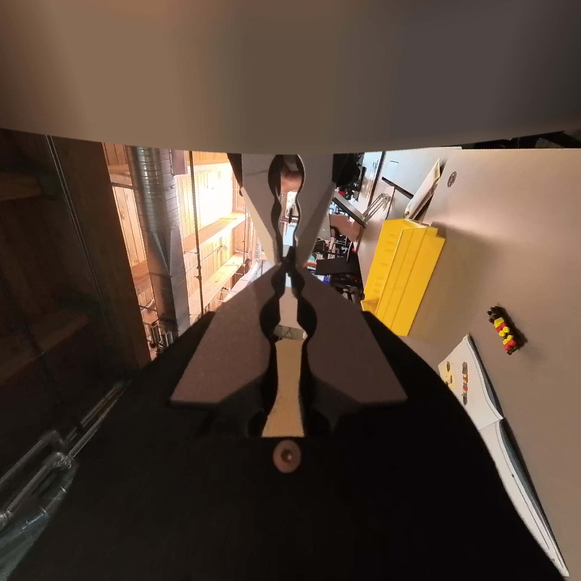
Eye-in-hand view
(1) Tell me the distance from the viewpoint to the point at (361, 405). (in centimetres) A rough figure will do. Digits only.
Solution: 6
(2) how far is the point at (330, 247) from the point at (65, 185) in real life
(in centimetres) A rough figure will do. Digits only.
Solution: 393
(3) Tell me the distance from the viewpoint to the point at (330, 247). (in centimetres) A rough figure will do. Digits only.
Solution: 489
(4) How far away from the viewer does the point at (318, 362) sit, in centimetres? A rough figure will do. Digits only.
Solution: 8
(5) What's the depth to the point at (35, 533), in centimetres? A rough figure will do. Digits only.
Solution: 186
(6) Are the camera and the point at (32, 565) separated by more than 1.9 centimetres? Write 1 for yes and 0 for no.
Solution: 1
